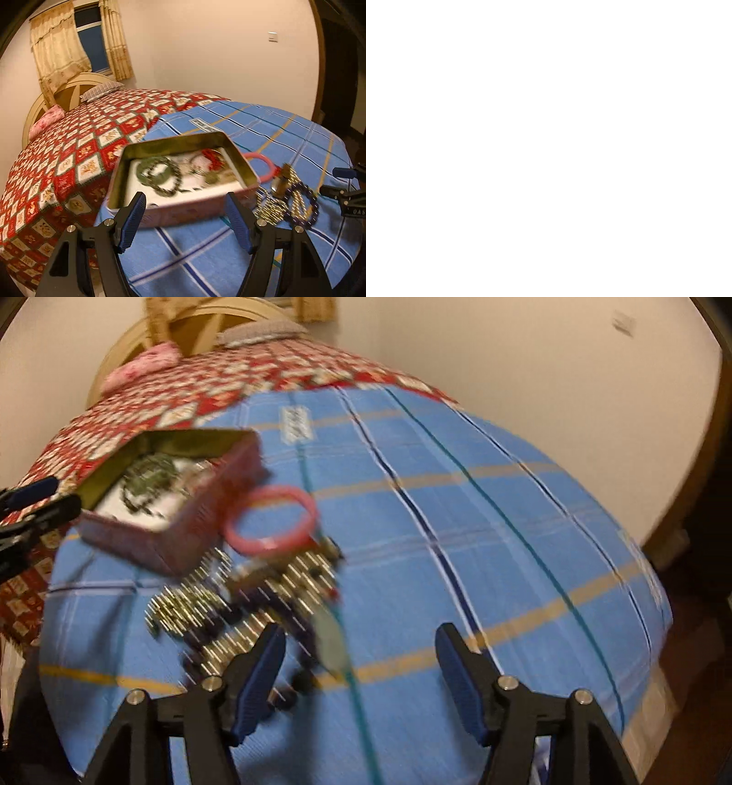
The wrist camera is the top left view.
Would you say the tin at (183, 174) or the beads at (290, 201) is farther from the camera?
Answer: the tin
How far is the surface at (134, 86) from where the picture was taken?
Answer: about 209.3 centimeters
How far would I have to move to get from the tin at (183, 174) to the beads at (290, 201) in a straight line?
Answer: about 19.2 centimeters
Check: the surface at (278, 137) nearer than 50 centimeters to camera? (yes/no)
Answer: yes
